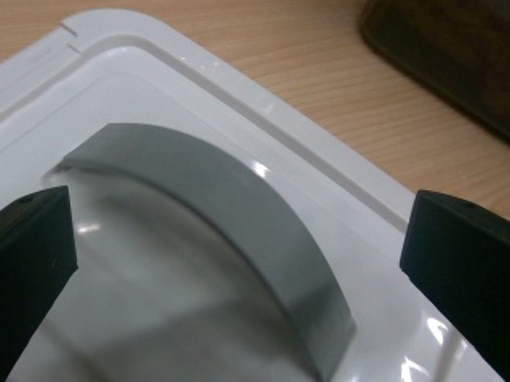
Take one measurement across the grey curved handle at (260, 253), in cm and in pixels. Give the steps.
Real span ≈ 11.9 cm
Opposite edges: (108, 124), (352, 331)
Span in pixels = sqrt((352 - 108)^2 + (331 - 124)^2) = 320 px
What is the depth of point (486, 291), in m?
0.06
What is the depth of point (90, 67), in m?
0.17
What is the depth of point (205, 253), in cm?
13.8
